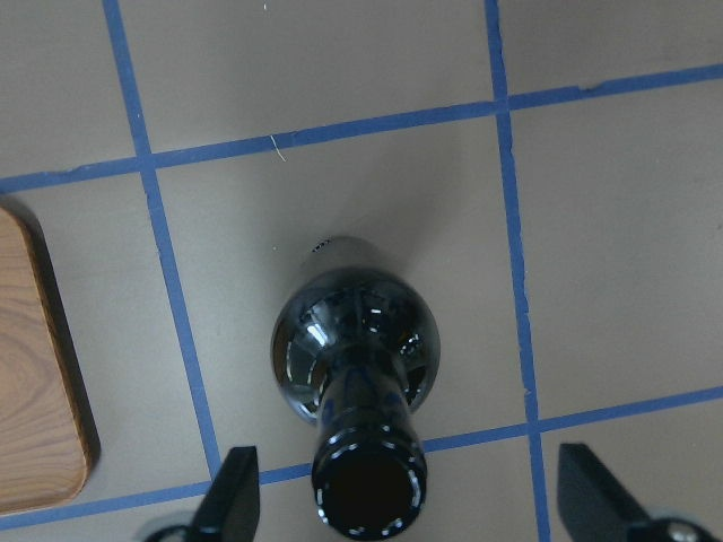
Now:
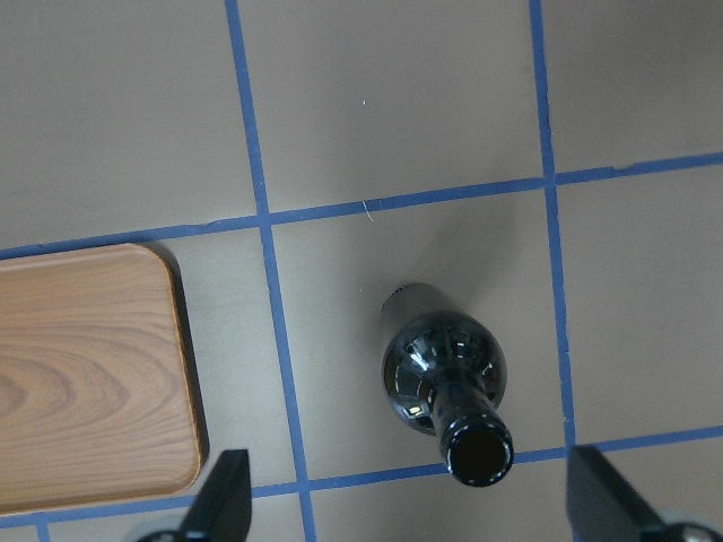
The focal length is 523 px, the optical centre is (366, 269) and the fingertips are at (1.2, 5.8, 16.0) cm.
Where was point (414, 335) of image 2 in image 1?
[313, 300]
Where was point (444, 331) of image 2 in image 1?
[355, 293]
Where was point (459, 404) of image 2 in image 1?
[355, 402]
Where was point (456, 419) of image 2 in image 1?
[340, 431]
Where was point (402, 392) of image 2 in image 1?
[295, 380]
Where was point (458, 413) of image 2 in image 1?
[346, 420]
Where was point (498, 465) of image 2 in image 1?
[405, 506]
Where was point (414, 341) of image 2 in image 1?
[313, 307]
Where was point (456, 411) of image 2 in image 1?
[345, 415]
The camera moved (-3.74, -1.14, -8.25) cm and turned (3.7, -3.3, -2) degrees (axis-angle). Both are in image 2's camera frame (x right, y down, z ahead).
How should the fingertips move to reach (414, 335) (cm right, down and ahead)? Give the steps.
In image 1: (313, 300)
Lens distortion: small
With the camera's turn undone = (313, 300) rotated by (-3.7, 3.3, 2) degrees = (341, 333)
Shift in x = 341 - 414 = -73 px
Pixels from centre = 341 - 366 = -25 px
Depth = (focal length · move right - pixels from centre · move ahead) / shift = (523 · (-3.74) - (-25) · (-8.25)) / (-73) = (-1956.02 - 206.25) / (-73) = -2162.27 / (-73) = 29.6 cm
Right of the camera = (x - centre x) · depth / focal length = (414 - 366) · 29.6 / 523 = 2.7 cm
Down from the camera = (y - centre y) · depth / focal length = (335 - 269) · 29.6 / 523 = 3.7 cm
From the fingertips = (right, down, depth) - fingertips = (2.7, 3.7, 29.6) - (1.2, 5.8, 16.0) = (1.5, -2.1, 13.6) cm
Would the fingertips close on that exact spot? no
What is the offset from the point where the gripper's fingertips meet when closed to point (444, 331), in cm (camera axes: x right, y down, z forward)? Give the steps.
In image 1: (355, 293)
Lens distortion: small
With the camera's turn undone = (355, 293) rotated by (-3.7, 3.3, 2) degrees = (384, 327)
Shift in x = 384 - 444 = -60 px
Pixels from centre = 384 - 366 = 18 px
Depth = (focal length · move right - pixels from centre · move ahead) / shift = (523 · (-3.74) - 18 · (-8.25)) / (-60) = (-1956.02 - (-148.5)) / (-60) = -1807.52 / (-60) = 30.1 cm
Right of the camera = (x - centre x) · depth / focal length = (444 - 366) · 30.1 / 523 = 4.5 cm
Down from the camera = (y - centre y) · depth / focal length = (331 - 269) · 30.1 / 523 = 3.6 cm
From the fingertips = (right, down, depth) - fingertips = (4.5, 3.6, 30.1) - (1.2, 5.8, 16.0) = (3.3, -2.2, 14.1) cm
Would the fingertips close on that exact spot? no
